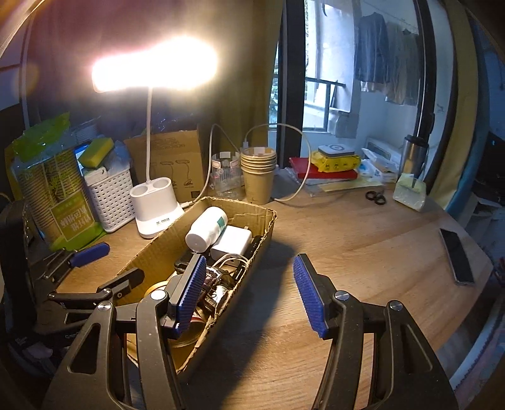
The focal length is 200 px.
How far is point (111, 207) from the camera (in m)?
0.32
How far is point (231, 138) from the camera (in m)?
0.50
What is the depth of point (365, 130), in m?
2.01
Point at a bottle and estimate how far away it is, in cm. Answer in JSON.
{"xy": [205, 229], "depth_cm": 26.6}
